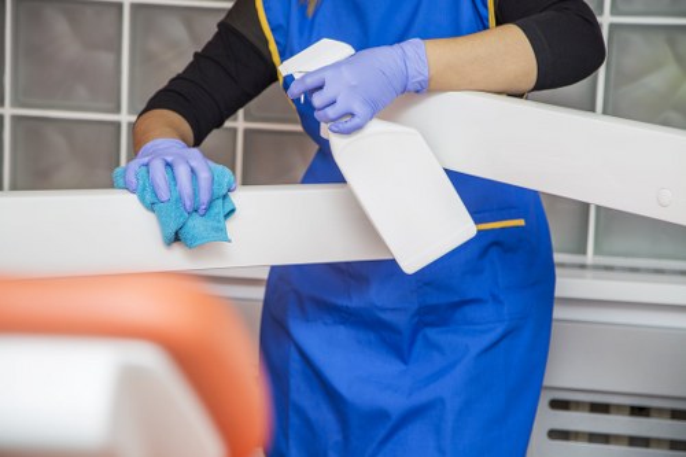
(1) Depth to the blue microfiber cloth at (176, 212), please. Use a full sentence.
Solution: The estimated depth of the blue microfiber cloth at (176, 212) from the camera is 160 centimetres.
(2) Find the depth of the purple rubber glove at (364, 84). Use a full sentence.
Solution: The camera is separated from the purple rubber glove at (364, 84) by 164 centimetres.
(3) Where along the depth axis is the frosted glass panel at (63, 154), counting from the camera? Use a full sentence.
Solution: The depth of the frosted glass panel at (63, 154) is 298 centimetres.
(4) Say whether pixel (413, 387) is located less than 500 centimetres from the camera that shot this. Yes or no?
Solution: yes
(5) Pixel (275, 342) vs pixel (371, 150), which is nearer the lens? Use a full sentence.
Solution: Checking pixel (275, 342) against pixel (371, 150), the one with less depth is pixel (371, 150).
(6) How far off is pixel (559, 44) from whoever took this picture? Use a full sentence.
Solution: Pixel (559, 44) has a depth from the camera of 178 centimetres.
